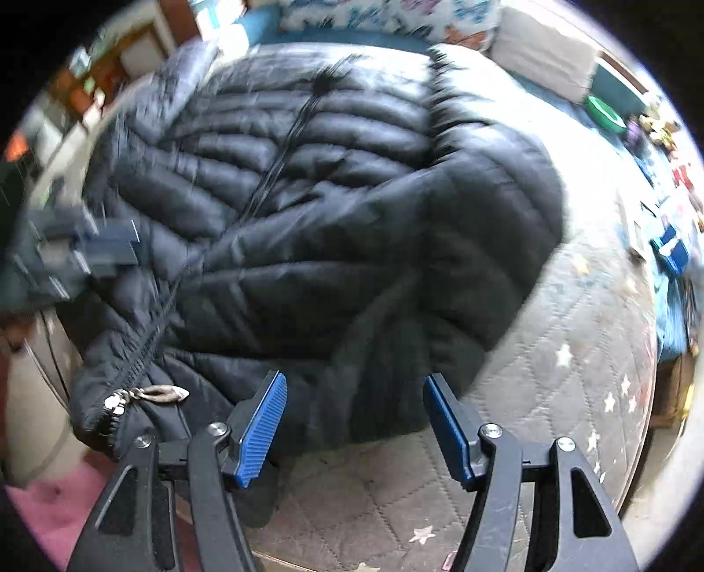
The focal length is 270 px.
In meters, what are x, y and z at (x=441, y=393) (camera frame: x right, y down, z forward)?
(0.033, 0.034, 0.095)

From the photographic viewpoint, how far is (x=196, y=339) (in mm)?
170

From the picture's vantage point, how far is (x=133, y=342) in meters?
0.169

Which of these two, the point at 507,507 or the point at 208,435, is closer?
the point at 507,507

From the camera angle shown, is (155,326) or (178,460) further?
(155,326)

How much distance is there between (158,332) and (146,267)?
0.215 feet

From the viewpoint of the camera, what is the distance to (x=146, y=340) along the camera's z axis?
0.565 feet

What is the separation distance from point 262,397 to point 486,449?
0.264 ft

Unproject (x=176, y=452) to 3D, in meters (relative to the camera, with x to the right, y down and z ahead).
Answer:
(-0.055, 0.047, 0.060)

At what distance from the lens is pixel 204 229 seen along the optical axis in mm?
202

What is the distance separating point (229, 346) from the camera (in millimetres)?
167

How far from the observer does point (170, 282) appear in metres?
0.188

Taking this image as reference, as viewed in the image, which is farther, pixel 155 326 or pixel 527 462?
pixel 155 326

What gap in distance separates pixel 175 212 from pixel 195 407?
0.176 m

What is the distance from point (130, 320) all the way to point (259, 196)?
0.162 meters

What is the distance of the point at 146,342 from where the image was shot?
17.1 centimetres

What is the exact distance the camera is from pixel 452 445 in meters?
0.075

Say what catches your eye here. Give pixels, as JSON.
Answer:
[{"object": "grey star mattress", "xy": [572, 352]}]
